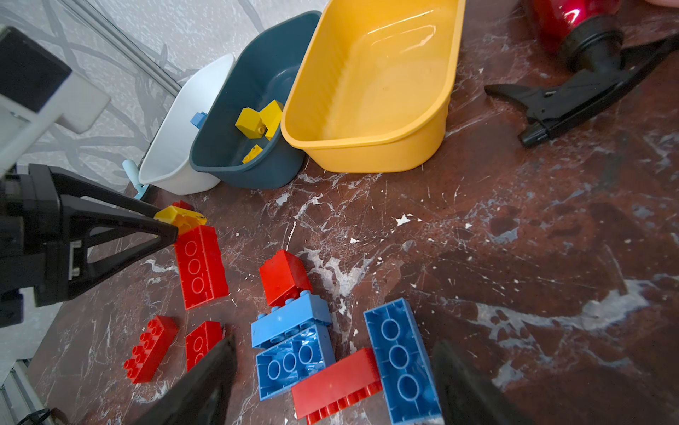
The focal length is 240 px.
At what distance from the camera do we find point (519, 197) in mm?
180

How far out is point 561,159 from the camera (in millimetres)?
176

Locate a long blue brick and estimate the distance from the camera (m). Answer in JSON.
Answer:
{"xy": [398, 356], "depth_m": 0.160}

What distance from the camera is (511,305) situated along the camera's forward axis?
15.8cm

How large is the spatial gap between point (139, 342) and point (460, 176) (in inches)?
17.52

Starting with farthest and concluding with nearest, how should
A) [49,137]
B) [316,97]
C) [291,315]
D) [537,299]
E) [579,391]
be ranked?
[49,137]
[316,97]
[291,315]
[537,299]
[579,391]

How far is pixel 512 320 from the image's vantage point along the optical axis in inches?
6.09

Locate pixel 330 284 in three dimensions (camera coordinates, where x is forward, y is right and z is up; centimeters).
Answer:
(22.7, -0.1, -6.3)

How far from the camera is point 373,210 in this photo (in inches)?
9.26

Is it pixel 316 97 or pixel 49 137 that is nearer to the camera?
pixel 316 97

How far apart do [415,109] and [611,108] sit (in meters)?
0.144

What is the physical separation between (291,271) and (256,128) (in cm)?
24.0

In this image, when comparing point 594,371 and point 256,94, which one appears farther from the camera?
point 256,94

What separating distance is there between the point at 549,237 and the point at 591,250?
2.1 cm

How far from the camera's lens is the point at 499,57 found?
234 millimetres

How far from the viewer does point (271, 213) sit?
1.004 feet

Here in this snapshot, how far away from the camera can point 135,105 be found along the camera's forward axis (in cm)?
68.5

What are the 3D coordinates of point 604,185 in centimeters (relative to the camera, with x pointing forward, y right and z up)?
(15.9, 18.3, 1.8)
